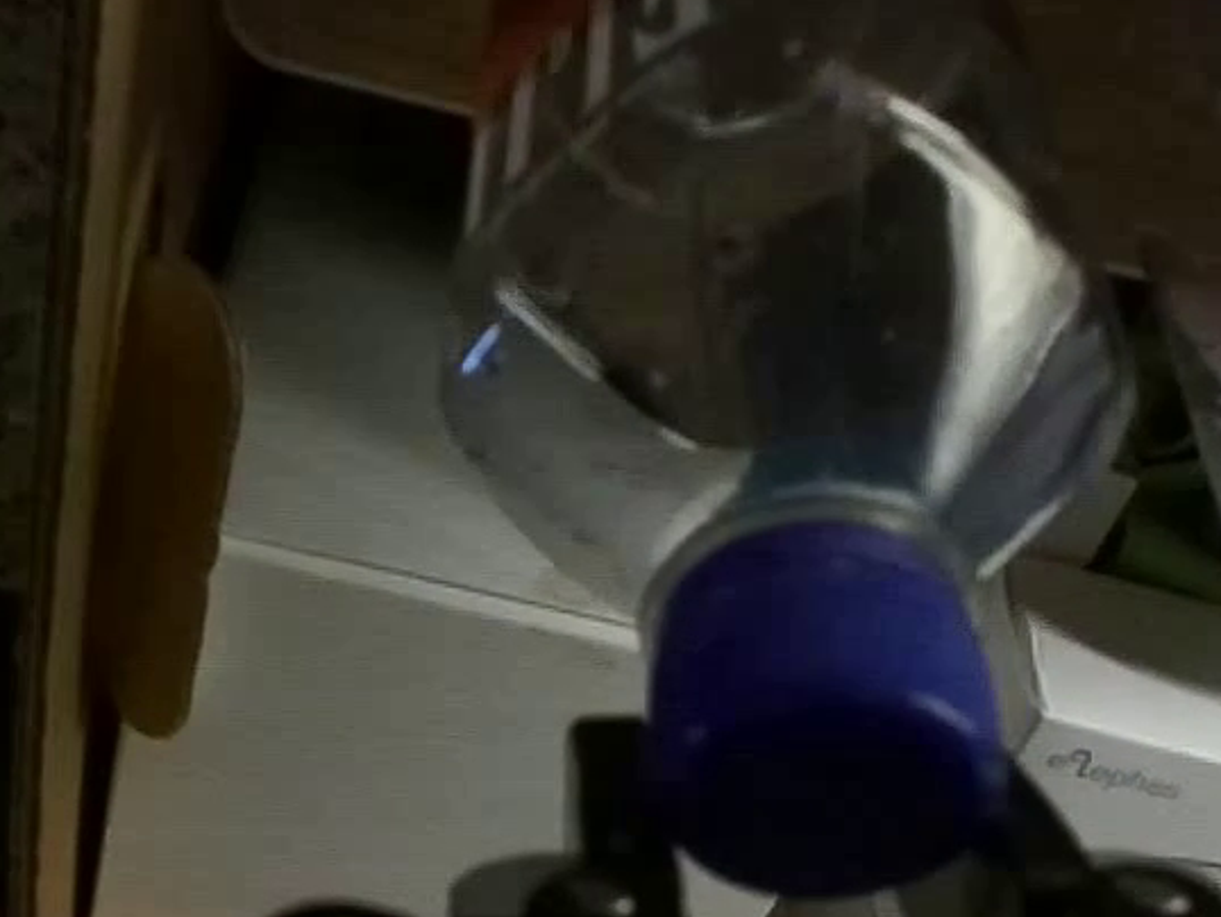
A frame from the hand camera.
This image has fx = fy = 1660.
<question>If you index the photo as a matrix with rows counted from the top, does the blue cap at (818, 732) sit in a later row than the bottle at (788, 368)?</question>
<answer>yes</answer>
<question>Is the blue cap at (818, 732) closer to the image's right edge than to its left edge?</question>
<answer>yes</answer>
